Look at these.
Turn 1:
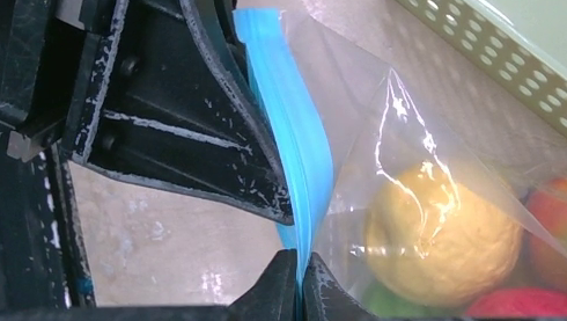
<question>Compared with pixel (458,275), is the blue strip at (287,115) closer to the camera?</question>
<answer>yep</answer>
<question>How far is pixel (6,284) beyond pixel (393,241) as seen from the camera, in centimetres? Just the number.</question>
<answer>12.9</answer>
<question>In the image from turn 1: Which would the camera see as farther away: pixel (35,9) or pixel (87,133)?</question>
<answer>pixel (87,133)</answer>
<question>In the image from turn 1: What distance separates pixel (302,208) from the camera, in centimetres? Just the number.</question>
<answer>13.2</answer>
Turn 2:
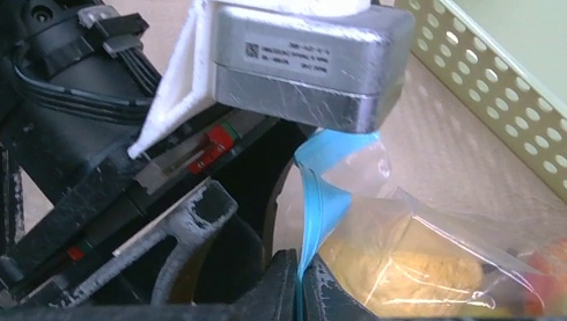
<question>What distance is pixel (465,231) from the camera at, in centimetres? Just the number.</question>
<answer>29.3</answer>
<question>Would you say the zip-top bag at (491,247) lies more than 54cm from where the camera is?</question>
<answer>nope</answer>
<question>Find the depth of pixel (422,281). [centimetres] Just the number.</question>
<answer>27.3</answer>
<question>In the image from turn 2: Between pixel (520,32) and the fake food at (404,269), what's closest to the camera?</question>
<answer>fake food at (404,269)</answer>
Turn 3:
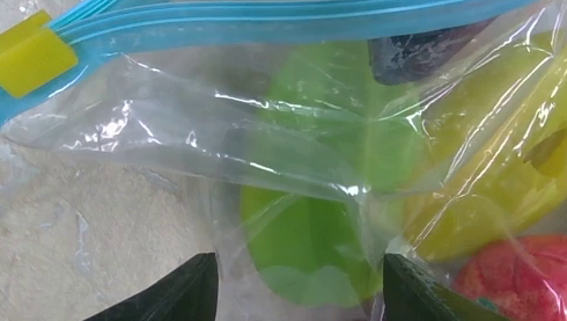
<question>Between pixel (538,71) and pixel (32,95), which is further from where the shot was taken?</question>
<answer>pixel (538,71)</answer>
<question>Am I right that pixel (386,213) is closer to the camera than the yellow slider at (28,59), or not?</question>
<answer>nope</answer>
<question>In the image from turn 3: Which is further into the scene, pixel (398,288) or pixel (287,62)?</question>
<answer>pixel (287,62)</answer>
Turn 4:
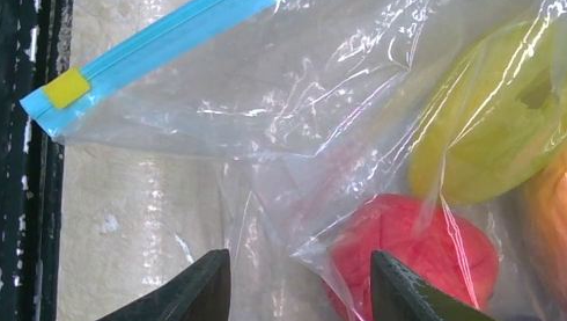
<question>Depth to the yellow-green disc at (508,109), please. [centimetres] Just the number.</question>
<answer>19.0</answer>
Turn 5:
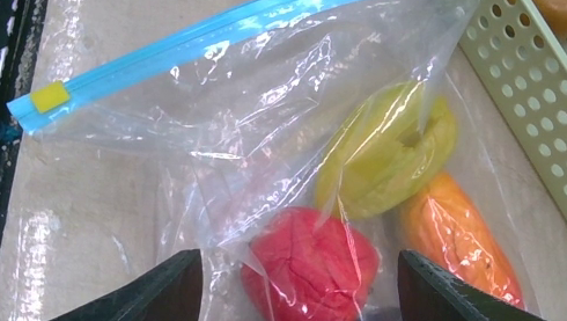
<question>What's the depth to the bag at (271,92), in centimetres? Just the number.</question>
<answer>23.4</answer>
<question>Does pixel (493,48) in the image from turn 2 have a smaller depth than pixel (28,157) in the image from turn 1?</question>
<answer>nope</answer>
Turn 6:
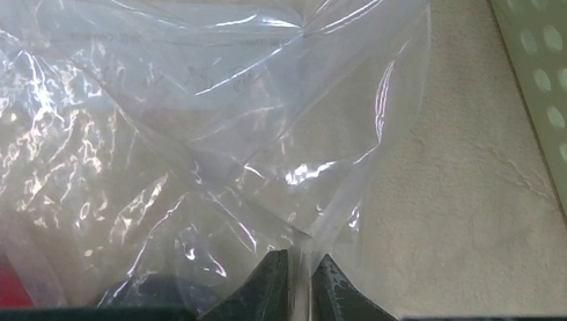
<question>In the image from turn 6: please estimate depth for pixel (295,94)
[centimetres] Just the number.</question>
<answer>19.0</answer>
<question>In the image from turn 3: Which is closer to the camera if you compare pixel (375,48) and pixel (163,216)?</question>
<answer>pixel (375,48)</answer>
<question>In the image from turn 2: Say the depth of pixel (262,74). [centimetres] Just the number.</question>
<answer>11.3</answer>
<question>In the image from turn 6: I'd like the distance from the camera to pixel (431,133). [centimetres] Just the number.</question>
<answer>19.8</answer>
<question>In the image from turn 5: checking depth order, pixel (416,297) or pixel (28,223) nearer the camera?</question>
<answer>pixel (416,297)</answer>
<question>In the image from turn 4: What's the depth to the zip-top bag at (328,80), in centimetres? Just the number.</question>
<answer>24.6</answer>
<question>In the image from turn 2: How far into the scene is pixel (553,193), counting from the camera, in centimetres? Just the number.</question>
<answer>30.1</answer>
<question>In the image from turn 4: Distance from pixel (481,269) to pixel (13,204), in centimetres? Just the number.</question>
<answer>21.4</answer>
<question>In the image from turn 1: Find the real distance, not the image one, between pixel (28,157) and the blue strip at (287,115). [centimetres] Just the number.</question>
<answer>8.2</answer>
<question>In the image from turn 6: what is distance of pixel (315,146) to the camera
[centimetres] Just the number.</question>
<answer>19.5</answer>
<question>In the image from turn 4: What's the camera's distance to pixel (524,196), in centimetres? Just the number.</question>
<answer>21.0</answer>
